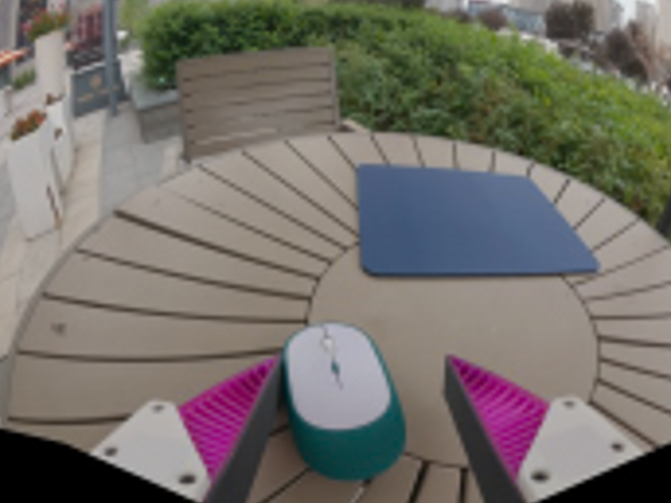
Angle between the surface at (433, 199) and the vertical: 89°
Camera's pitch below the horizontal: 39°
